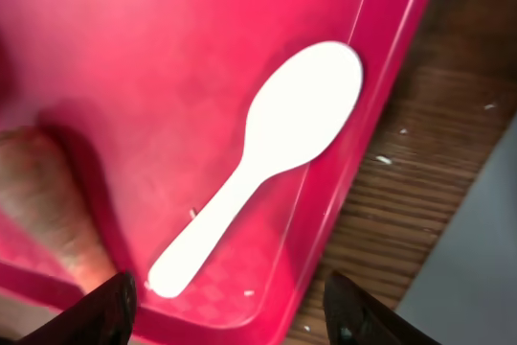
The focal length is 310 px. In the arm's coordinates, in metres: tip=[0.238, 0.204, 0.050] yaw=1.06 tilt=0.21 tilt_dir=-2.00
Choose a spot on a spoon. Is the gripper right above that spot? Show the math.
Spoon: at (260, 163)
Where the gripper would land: (255, 195)
Gap right in the picture: about 0.003 m
Gap up in the picture: about 0.020 m
Picture right, in the arm's axes = (cos(yaw), sin(yaw)) = (cos(1.06), sin(1.06)) = (0.489, 0.872)
Picture up, in the arm's axes = (-sin(yaw), cos(yaw)) = (-0.872, 0.489)
Move = gap right * picture right + gap up * picture up = 0.003 * (0.489, 0.872) + 0.020 * (-0.872, 0.489) = (-0.016, 0.012) m
Target = tip + move = (0.238, 0.204) + (-0.016, 0.012) = (0.222, 0.216) m
Distance to move = sqrt((-0.016)^2 + 0.012^2) = 0.02000 m
Lined up (within 0.02 m)? 0.02000 >= 0.02, so no
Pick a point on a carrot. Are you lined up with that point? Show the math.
Carrot: at (41, 201)
Where the gripper would land: (255, 195)
Gap right in the picture: about -0.095 m
Gap up in the picture: about -0.002 m
Picture right, in the arm's axes = (cos(yaw), sin(yaw)) = (cos(1.06), sin(1.06)) = (0.489, 0.872)
Picture up, in the arm's axes = (-sin(yaw), cos(yaw)) = (-0.872, 0.489)
Move = gap right * picture right + gap up * picture up = -0.095 * (0.489, 0.872) + (-0.002) * (-0.872, 0.489) = (-0.045, -0.084) m
Target = tip + move = (0.238, 0.204) + (-0.045, -0.084) = (0.193, 0.120) m
Distance to move = sqrt((-0.045)^2 + (-0.084)^2) = 0.095 m
Lined up (within 0.02 m)? 0.095 >= 0.02, so no
